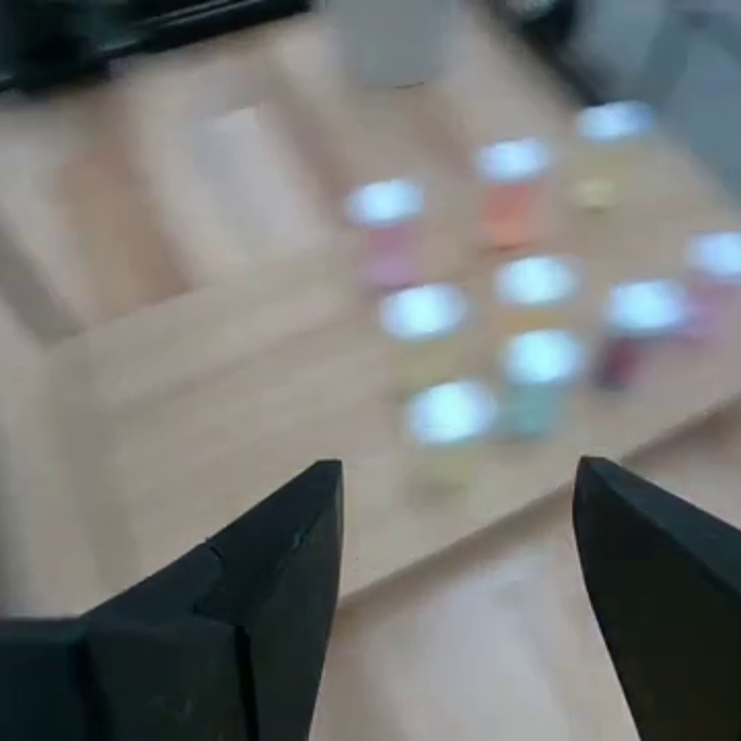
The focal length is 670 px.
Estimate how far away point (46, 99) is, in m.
0.539
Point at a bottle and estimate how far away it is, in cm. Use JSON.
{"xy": [544, 353], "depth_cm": 28.8}
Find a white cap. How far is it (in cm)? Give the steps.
Location: (453, 410)
Edge pixels: (444, 383), (456, 444)
Apparent size = sqrt((456 - 444)^2 + (444 - 383)^2) = 62 px
Physical size: about 2.6 cm
Depth = focal length * physical size / apparent size = 670 * 2.6 / 62 = 28.1 cm
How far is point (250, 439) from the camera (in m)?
0.333
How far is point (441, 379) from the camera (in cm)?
35.3
